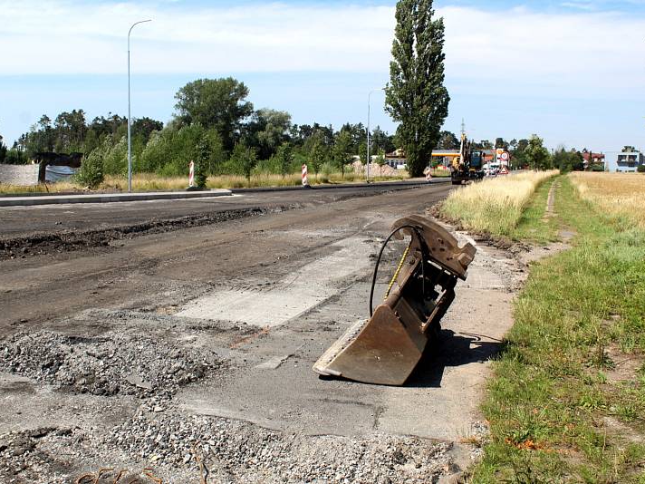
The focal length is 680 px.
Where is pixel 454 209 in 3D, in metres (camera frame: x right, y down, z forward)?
(4.23, -1.03, 22.01)

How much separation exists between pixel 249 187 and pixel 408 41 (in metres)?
35.9

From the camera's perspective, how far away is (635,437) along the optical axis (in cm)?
453

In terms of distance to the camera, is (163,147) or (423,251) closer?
(423,251)

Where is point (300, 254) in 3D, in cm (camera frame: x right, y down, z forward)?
(-42, 23, 1302)

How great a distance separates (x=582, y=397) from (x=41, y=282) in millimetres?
7290

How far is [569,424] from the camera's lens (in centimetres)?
466

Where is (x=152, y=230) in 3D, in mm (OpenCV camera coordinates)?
(-4076, -272, 16385)

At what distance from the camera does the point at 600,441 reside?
4396 mm

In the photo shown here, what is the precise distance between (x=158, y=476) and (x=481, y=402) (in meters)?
2.46

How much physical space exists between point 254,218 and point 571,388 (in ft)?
50.4

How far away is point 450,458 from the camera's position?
4222mm

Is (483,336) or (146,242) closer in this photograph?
(483,336)

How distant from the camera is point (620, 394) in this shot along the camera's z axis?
5377 millimetres

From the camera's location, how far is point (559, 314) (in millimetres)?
7842

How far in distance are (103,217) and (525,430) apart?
16727 mm

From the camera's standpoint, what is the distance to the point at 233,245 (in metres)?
14.0

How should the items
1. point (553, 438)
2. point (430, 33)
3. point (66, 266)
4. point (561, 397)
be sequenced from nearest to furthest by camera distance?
point (553, 438) → point (561, 397) → point (66, 266) → point (430, 33)

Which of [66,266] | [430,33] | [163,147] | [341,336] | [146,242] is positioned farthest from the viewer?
[430,33]

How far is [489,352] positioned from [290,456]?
2.95 metres

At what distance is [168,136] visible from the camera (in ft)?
165

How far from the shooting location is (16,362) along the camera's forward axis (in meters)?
5.72
